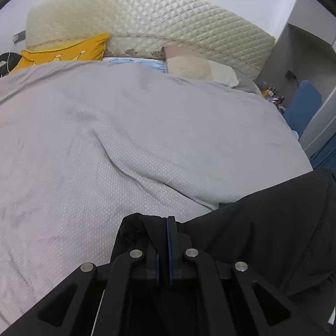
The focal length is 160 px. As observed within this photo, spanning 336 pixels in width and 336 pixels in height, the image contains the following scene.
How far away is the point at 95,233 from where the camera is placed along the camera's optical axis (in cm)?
22.8

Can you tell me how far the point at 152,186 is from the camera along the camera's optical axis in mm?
303

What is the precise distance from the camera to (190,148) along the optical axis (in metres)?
0.397

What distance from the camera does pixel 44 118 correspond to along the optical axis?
1.124ft

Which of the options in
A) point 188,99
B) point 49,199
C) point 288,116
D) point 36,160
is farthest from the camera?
point 288,116

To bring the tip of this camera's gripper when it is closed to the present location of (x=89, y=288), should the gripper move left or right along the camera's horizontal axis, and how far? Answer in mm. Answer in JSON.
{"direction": "left", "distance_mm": 31}

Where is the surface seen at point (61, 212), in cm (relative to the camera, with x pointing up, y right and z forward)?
(-7.6, -19.0, 22.8)

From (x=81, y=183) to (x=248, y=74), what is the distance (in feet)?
4.244

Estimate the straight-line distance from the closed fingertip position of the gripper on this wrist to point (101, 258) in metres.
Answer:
0.163

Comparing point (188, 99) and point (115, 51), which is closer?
point (188, 99)

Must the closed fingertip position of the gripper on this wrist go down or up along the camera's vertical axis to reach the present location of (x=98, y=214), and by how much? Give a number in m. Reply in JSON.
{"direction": "down", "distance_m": 0.034}

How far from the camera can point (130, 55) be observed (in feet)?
2.608

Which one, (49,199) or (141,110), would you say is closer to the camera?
(49,199)

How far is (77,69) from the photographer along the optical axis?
50.7 cm

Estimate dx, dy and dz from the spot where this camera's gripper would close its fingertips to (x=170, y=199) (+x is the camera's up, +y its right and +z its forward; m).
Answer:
(-0.014, 0.008, 0.170)

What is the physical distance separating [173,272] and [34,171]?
1.160 feet

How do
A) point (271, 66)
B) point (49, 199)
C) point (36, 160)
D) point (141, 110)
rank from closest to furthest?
point (49, 199), point (36, 160), point (141, 110), point (271, 66)

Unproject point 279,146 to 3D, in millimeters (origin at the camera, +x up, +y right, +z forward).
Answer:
(101, 474, 548)

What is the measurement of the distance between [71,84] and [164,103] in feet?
1.182

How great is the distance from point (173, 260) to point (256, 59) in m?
1.337

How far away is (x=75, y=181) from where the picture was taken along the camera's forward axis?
0.888 ft

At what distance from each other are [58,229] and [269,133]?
2.499 ft

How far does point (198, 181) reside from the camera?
0.335 metres

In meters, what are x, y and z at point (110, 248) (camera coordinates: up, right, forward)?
(-0.129, -0.092, 0.220)

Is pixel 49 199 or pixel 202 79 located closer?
pixel 49 199

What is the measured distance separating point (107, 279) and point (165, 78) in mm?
674

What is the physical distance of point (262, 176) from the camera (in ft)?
1.363
